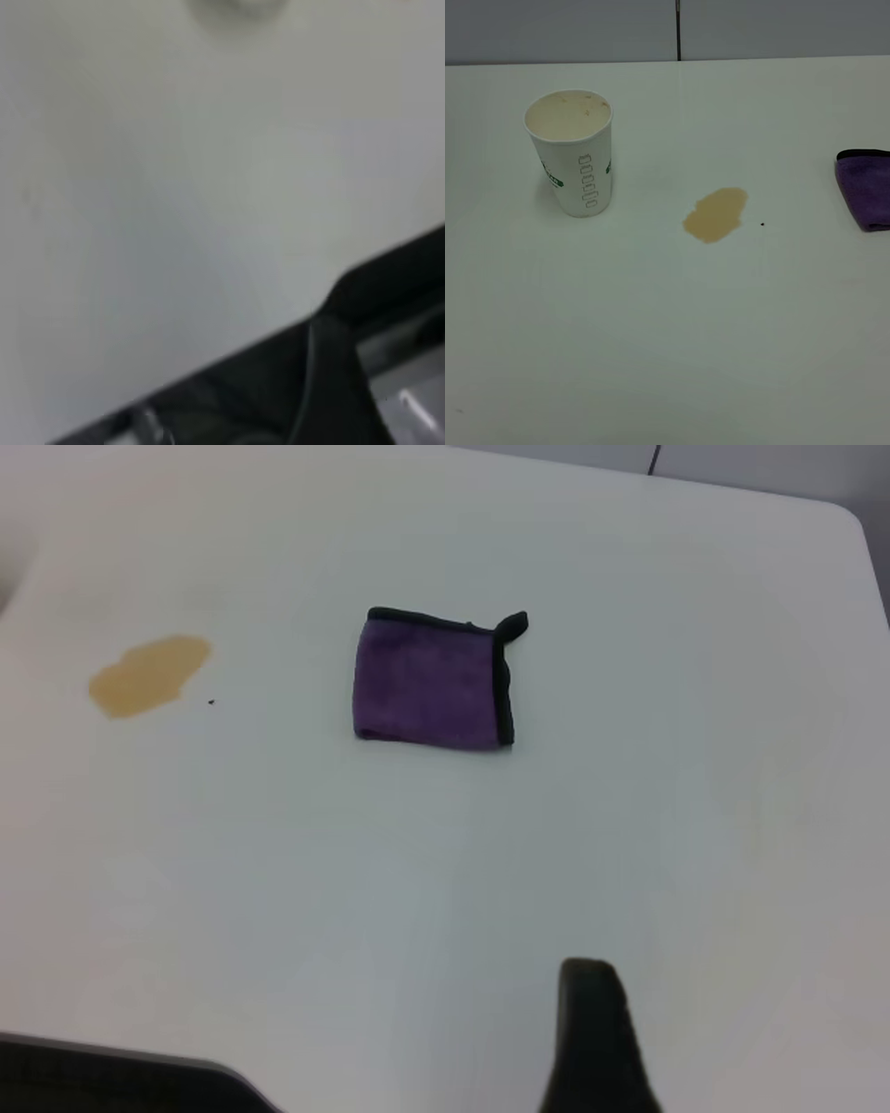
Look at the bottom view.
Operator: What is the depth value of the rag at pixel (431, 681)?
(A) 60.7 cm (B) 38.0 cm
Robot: A
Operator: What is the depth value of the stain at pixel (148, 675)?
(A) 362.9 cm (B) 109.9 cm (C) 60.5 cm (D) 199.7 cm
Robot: C
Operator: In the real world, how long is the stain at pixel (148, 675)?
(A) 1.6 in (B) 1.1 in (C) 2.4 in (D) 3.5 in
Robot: D
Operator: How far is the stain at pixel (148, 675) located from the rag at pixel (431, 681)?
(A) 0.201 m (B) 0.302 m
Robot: A
